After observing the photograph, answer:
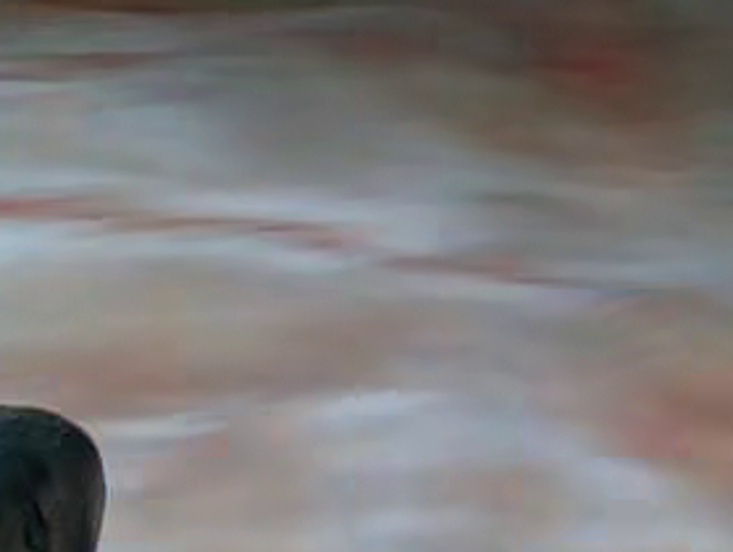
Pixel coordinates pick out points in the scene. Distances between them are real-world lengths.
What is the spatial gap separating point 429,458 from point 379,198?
0.165 metres

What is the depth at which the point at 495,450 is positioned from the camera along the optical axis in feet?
0.940

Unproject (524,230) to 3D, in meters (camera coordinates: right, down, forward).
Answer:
(0.059, -0.016, 0.408)

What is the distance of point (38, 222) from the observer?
398mm

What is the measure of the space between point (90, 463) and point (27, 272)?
0.922 feet

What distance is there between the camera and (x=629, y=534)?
0.847ft

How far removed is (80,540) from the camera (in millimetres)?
94

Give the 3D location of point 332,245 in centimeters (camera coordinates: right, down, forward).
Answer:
(-1.2, -1.0, 38.9)

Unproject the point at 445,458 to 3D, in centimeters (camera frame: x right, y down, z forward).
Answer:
(2.1, 4.9, 28.2)

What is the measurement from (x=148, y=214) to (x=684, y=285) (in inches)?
7.78

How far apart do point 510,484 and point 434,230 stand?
15.0 cm

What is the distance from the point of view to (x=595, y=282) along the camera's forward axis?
372mm

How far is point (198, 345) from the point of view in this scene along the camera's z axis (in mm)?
327

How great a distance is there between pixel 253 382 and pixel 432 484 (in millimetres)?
67

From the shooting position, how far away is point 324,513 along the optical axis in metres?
0.261

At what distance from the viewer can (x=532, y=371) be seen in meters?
0.322

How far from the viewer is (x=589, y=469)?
11.07 inches
